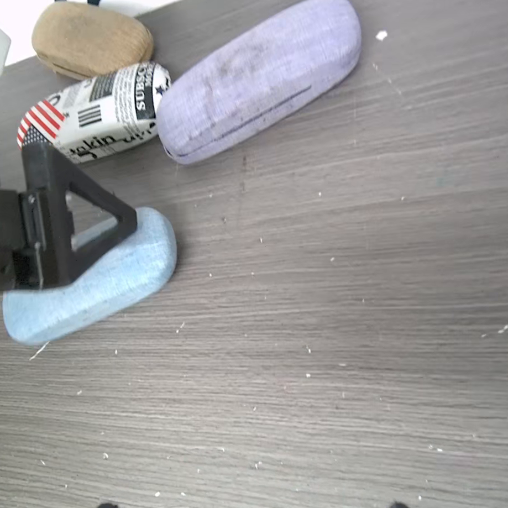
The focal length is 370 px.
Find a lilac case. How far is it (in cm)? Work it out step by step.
Location: (286, 60)
Edges: (160, 136), (358, 20)
Span in the image = sqrt((358 - 160)^2 + (136 - 20)^2) = 229 px
Actual span ≈ 15.7 cm
Depth = focal length * actual span / span in the image = 370 * 15.7 / 229 = 25.4 cm
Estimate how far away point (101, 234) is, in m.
0.237
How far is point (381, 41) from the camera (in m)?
0.272
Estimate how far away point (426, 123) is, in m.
0.242
